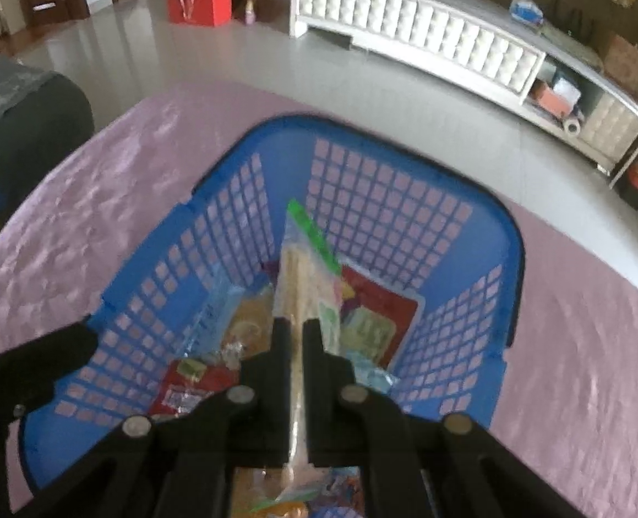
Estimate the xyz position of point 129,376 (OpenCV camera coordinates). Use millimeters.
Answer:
(-105, 68, 159)

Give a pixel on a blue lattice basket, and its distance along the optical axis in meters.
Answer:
(404, 181), 0.204 meters

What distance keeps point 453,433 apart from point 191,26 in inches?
80.04

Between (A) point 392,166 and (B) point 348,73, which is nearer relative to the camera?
(A) point 392,166

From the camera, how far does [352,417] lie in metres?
0.077

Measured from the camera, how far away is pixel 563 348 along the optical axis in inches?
10.71

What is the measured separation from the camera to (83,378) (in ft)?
0.404

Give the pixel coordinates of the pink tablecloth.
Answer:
(596, 363)

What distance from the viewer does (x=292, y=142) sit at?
209mm

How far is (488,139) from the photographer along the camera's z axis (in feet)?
3.711

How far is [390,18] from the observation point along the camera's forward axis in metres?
1.132

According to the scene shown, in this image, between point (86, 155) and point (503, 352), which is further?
point (86, 155)

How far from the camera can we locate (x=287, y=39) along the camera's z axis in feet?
4.499

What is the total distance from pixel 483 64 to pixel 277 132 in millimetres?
1370

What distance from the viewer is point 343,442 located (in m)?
0.071

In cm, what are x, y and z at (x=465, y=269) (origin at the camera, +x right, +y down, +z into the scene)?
(9.8, 0.8, 21.0)

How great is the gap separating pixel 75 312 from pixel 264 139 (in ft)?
0.743

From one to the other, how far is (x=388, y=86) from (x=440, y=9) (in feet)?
1.366

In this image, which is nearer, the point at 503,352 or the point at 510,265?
the point at 503,352
